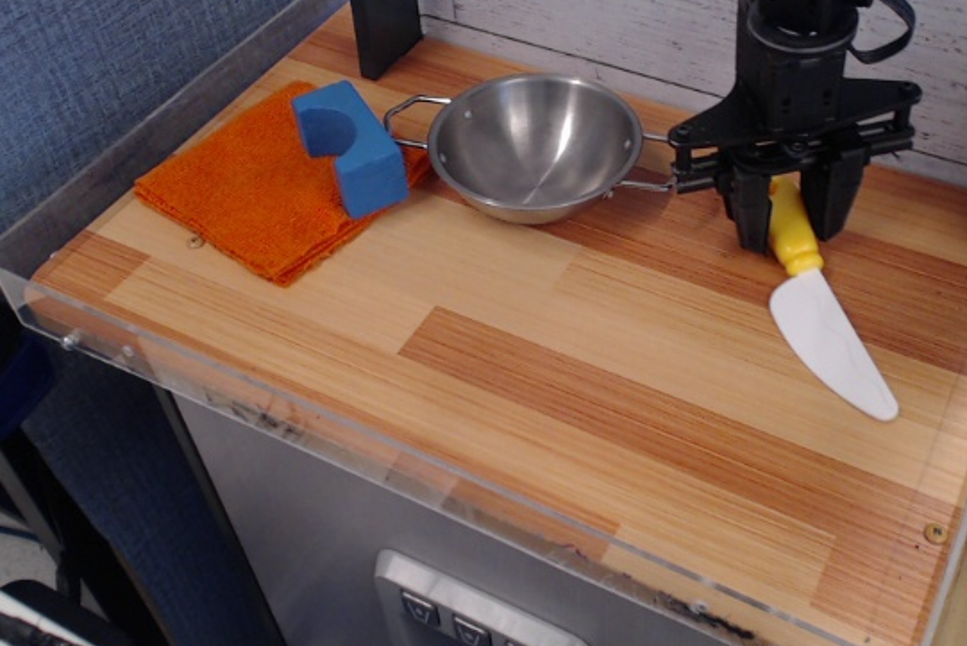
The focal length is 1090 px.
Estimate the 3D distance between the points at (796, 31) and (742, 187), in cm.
7.0
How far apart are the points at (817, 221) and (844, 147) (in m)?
0.048
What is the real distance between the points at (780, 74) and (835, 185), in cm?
6.6
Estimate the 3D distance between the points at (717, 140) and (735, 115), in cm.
1.7
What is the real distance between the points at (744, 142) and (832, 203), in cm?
5.5
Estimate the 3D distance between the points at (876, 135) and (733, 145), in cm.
6.1
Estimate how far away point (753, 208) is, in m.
0.447
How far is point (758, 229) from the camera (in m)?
0.458
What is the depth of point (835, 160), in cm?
44.0
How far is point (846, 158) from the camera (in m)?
0.439
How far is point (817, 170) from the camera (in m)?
0.466
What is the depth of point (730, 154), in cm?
43.7
